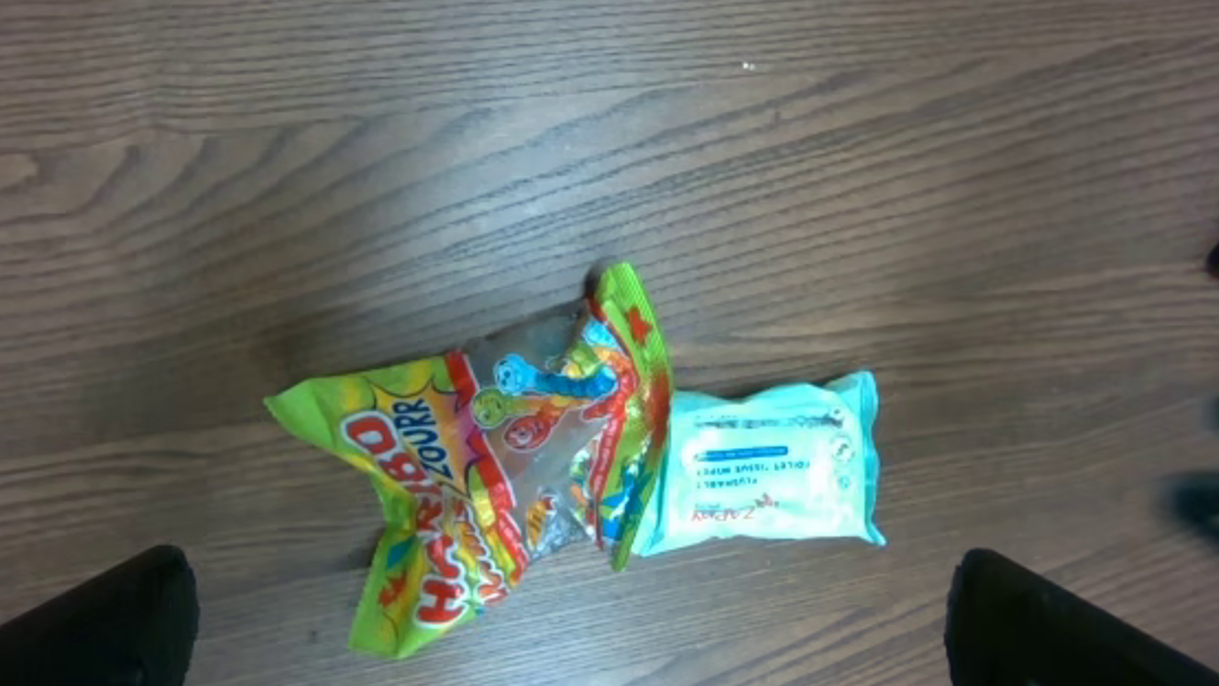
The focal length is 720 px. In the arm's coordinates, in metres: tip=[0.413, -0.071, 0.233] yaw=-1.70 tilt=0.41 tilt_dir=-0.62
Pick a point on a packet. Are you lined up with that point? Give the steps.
Packet: pixel (771, 456)
Spot straight below the gripper: (460, 368)
Gap right in the image ≈ 0.144 m
Gap up in the image ≈ -0.046 m
Image right, in the arm's axes = (cos(yaw), sin(yaw)) = (cos(-1.70), sin(-1.70)) = (-0.129, -0.992)
Image up, in the arm's axes = (-sin(yaw), cos(yaw)) = (0.992, -0.129)
Move = gap right × image right + gap up × image up = 0.144 × (-0.129, -0.992) + (-0.046) × (0.992, -0.129) = (-0.064, -0.137) m
Goal = tip + move = (0.413, -0.071) + (-0.064, -0.137) = (0.349, -0.208) m
Distance to move = √((-0.064)² + (-0.137)²) = 0.151 m
Lined up (within 0.02 m)? 0.151 ≥ 0.02, so no
